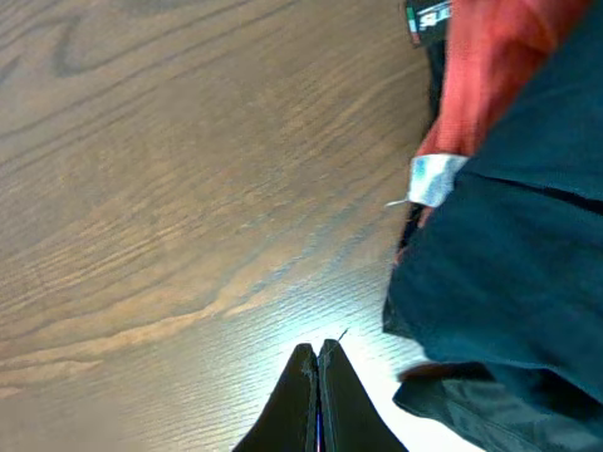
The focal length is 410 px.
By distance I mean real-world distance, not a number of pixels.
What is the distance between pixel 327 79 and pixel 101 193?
0.224 m

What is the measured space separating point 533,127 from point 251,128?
0.215 meters

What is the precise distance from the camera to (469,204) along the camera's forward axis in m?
0.166

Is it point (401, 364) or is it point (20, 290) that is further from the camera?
point (20, 290)

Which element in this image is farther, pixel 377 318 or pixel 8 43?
pixel 8 43

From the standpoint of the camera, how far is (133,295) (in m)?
0.373

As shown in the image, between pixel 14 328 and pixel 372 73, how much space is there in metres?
0.420

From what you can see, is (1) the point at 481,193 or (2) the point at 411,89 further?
(2) the point at 411,89

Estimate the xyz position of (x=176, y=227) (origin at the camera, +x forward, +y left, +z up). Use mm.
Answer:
(353, 106, -2)

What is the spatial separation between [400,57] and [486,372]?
23.4 centimetres

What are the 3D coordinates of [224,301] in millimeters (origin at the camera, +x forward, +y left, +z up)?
(349, 65, -64)

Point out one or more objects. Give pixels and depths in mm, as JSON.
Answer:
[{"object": "red garment", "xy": [489, 75], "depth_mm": 189}]

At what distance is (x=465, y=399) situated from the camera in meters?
0.293

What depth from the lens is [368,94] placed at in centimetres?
29.5

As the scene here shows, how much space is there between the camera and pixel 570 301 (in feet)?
0.465

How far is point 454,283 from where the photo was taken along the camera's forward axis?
0.529ft

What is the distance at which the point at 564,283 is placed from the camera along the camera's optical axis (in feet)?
0.471

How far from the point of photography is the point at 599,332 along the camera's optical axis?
5.46 inches
